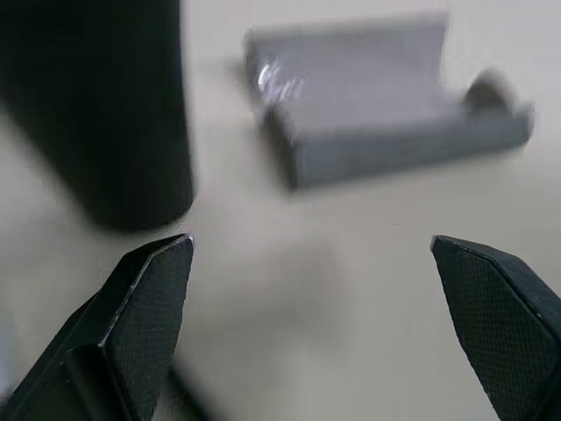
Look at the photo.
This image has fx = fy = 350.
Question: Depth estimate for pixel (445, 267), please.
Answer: 9.5 cm

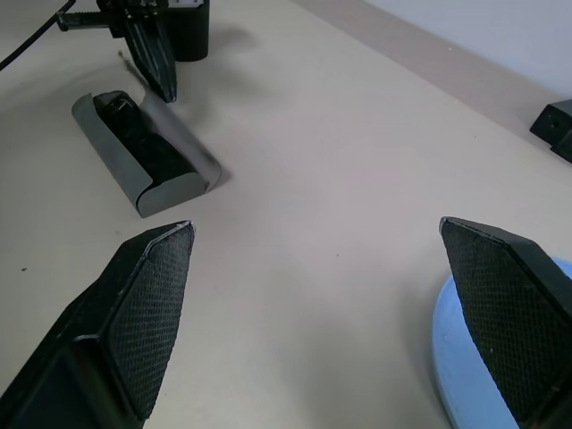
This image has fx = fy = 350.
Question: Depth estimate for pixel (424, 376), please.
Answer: 21.4 cm

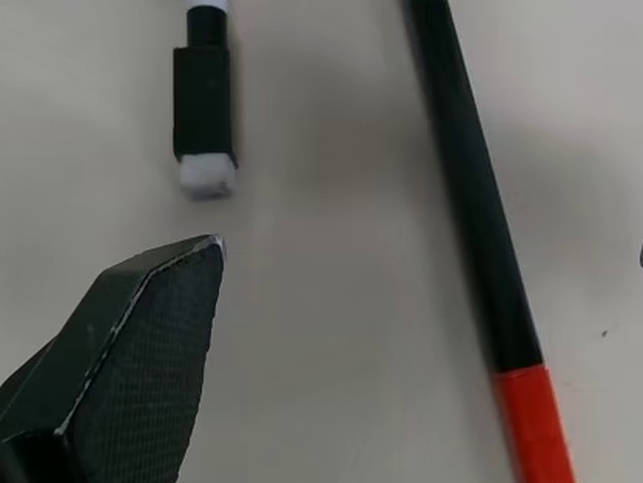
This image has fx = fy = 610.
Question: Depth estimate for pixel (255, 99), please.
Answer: 14.0 cm

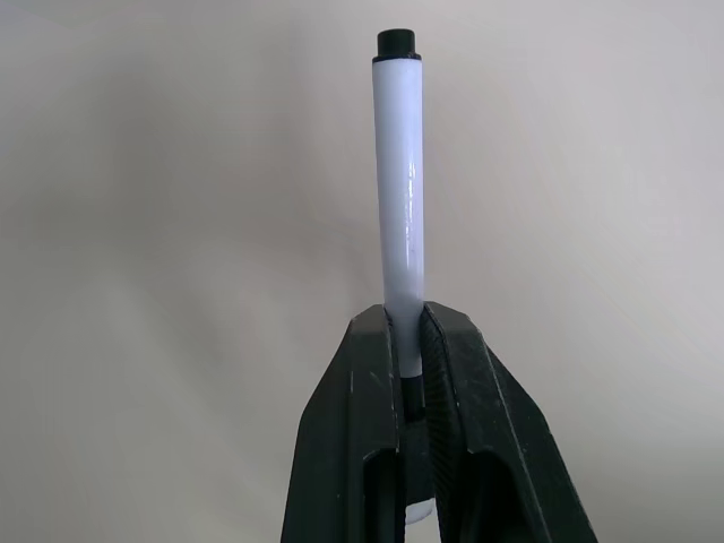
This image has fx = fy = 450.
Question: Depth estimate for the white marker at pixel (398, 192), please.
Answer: 8.8 cm

